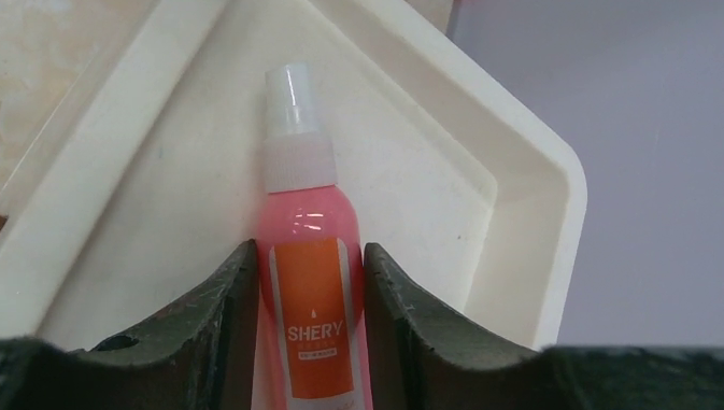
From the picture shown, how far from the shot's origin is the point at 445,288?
21.8 cm

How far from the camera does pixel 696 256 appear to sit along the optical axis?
1.232ft

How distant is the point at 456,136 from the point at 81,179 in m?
0.155

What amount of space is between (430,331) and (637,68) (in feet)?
1.544

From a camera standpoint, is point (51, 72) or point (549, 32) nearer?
point (51, 72)

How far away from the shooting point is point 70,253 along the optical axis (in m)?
0.108

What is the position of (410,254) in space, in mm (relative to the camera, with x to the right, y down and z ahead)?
(20, 21, 201)

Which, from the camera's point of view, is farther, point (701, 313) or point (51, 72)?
point (701, 313)

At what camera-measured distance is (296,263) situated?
13.1 cm

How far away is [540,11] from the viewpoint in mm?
556

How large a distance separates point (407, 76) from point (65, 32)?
0.275m

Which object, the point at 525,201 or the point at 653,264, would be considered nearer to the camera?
the point at 525,201

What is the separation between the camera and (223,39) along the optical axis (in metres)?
0.143

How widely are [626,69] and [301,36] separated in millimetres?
411

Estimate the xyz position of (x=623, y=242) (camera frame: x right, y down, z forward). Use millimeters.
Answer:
(224, 32, 416)

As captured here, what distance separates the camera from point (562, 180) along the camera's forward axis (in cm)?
22.1

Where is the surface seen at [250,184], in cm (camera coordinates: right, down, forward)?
(-3.7, -0.7, 15.0)

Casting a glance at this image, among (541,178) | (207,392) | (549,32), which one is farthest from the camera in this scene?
(549,32)

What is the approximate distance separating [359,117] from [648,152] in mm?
349

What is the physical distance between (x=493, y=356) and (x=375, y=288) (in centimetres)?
5.4

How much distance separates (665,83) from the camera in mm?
432

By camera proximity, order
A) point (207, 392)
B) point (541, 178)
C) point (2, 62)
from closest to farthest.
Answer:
1. point (207, 392)
2. point (541, 178)
3. point (2, 62)

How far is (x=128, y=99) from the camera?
0.117 m
